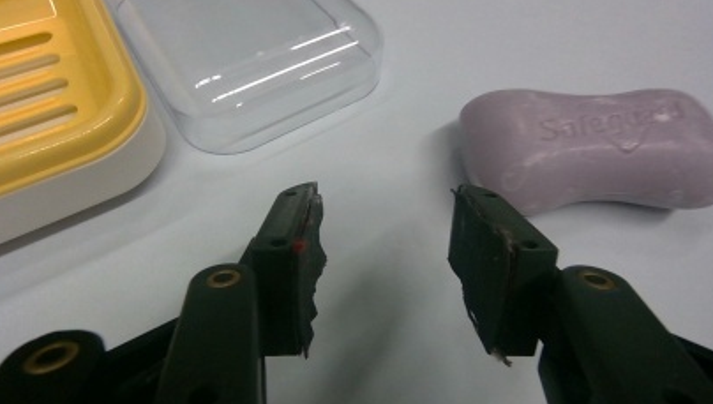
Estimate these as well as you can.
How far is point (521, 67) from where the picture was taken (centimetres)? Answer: Close to 19.1 centimetres.
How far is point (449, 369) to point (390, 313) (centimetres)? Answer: It comes to 2.4 centimetres.
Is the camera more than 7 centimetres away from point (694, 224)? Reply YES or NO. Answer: YES
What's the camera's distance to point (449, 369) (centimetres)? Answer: 11.7 centimetres from the camera.
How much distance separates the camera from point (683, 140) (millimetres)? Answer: About 127 millimetres.
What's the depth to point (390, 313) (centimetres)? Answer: Somewhere near 12.5 centimetres.
